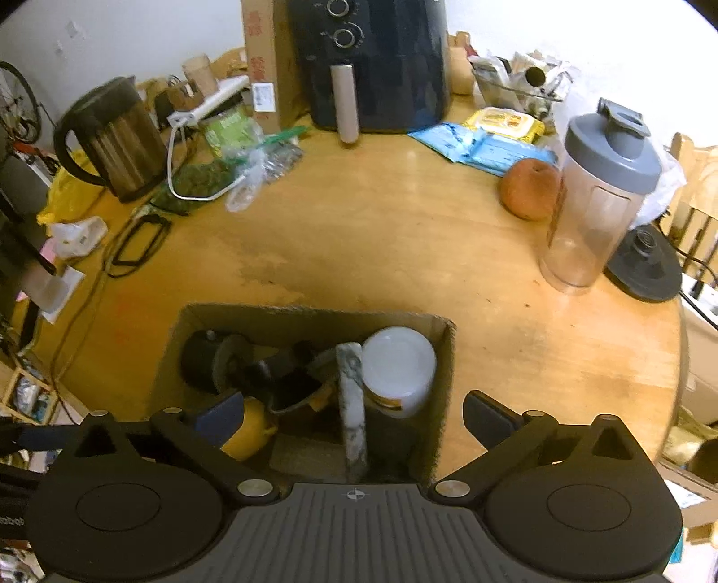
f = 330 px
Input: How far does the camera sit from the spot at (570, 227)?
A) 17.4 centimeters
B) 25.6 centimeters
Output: B
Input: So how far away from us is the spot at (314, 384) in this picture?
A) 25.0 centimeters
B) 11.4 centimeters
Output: A
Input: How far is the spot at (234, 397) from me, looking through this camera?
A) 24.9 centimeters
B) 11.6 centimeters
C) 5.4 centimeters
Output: B
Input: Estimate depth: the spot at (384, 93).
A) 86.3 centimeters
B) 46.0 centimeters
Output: B
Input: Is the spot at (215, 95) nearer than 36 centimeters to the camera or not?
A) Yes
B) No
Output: B
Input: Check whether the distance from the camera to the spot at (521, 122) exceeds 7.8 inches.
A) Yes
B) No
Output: A
